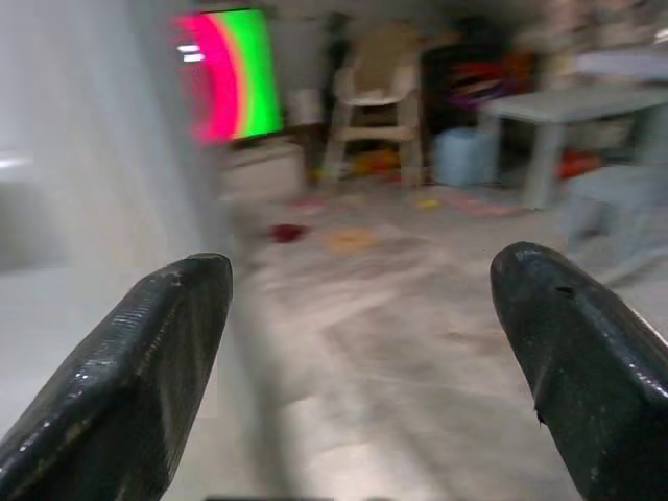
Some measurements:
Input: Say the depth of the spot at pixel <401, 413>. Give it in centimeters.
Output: 102.8 cm
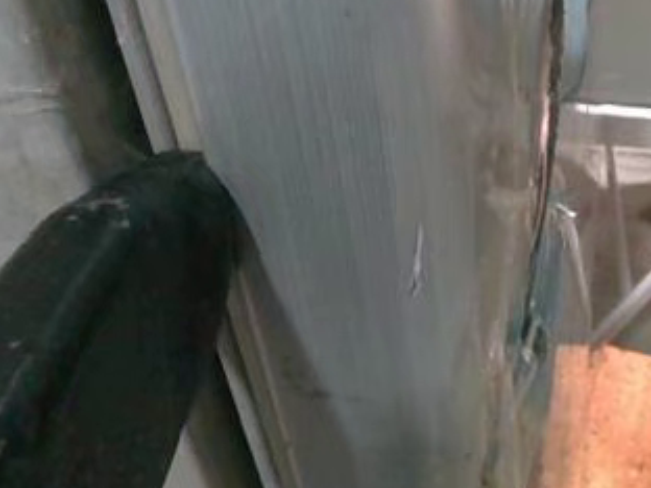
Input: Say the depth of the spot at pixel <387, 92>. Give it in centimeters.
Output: 8.1 cm
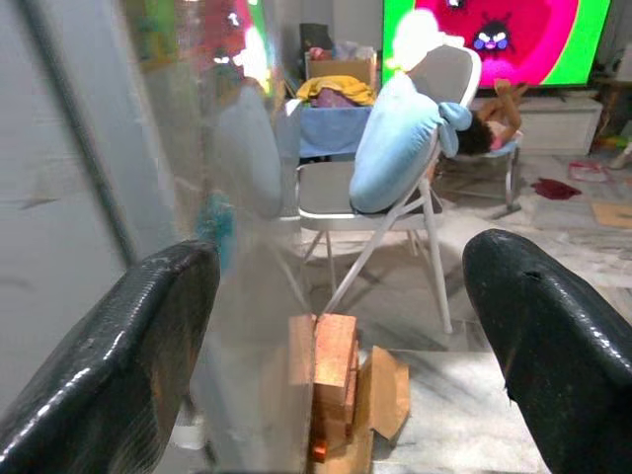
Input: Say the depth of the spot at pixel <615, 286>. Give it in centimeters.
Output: 125.3 cm
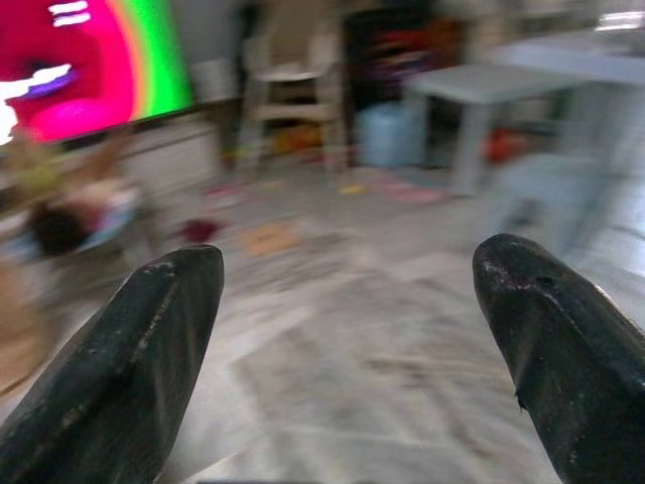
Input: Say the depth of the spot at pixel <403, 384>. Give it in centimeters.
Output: 103.8 cm
